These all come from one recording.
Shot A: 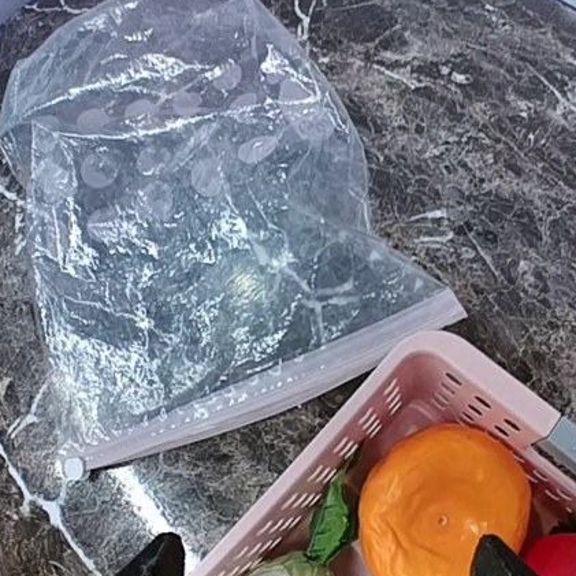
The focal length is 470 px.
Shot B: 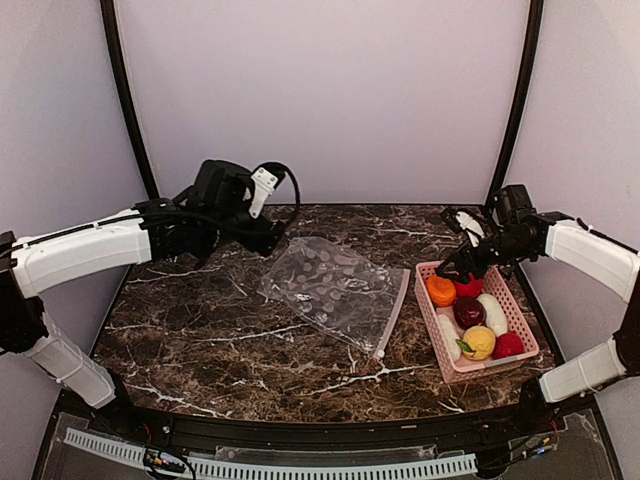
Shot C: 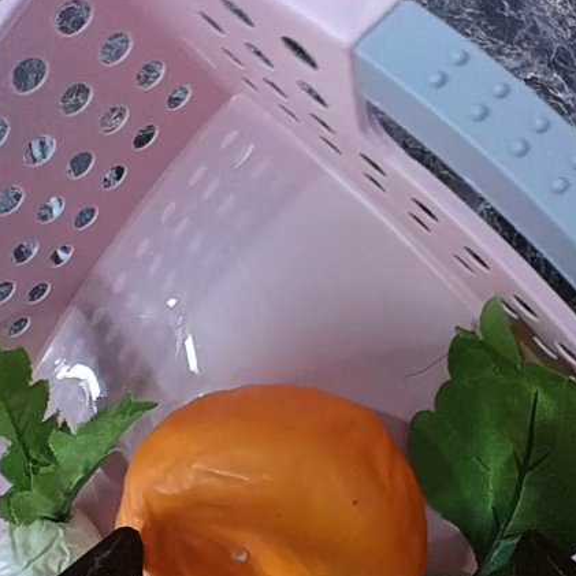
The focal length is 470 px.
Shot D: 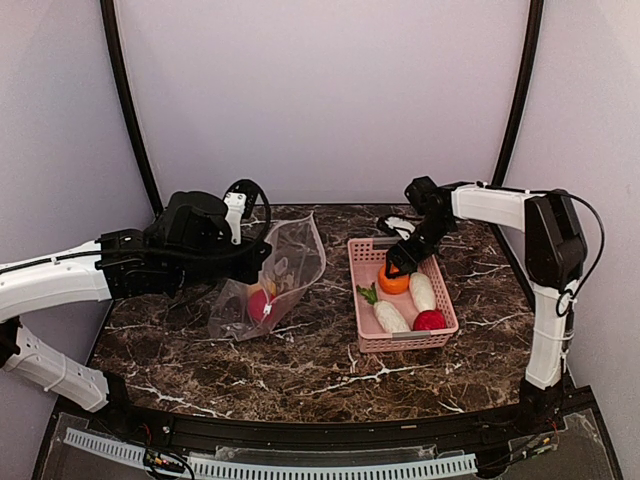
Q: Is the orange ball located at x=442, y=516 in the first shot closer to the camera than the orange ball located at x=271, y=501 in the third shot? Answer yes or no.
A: no
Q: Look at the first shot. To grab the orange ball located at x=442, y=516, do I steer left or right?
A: right
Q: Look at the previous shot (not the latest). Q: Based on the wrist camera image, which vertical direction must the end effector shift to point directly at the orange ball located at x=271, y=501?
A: up
